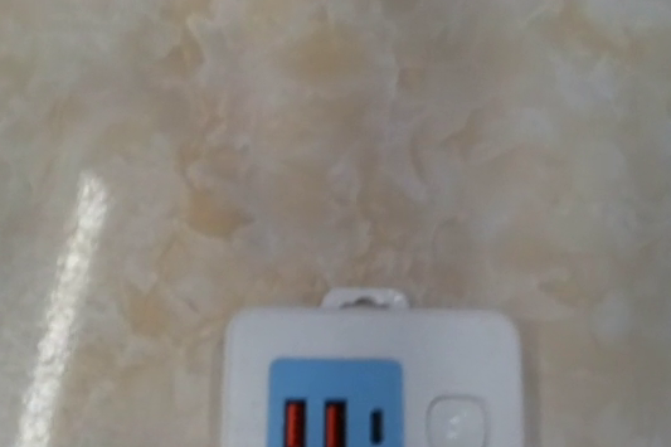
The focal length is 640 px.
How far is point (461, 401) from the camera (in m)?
0.160
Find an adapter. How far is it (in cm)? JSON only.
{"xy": [363, 379], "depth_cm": 15.9}
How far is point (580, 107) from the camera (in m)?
0.222
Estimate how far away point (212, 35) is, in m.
0.220
